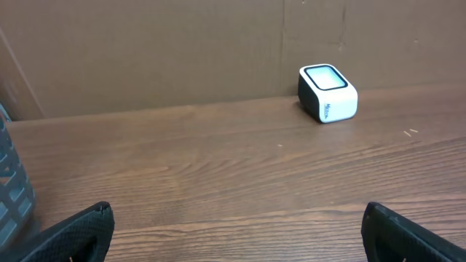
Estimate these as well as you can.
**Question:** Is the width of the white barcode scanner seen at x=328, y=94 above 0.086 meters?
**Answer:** Yes.

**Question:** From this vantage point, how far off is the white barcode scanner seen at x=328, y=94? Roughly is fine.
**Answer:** Approx. 0.47 meters.

